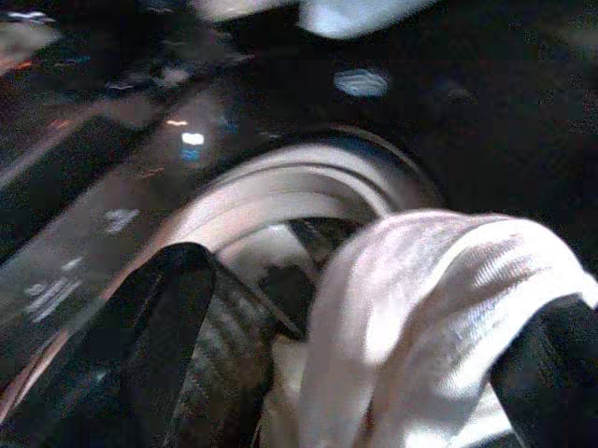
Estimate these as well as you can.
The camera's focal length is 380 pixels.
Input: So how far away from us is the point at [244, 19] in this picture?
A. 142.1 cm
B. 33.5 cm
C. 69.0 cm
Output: B
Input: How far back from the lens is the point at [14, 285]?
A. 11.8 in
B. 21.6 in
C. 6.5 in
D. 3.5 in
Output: A
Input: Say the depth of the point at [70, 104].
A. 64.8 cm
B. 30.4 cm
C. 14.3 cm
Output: B
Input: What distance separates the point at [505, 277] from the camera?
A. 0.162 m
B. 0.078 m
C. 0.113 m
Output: B
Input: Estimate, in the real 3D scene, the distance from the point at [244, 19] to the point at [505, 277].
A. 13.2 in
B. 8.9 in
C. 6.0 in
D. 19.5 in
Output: A
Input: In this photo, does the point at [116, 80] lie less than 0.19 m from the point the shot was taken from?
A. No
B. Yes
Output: A
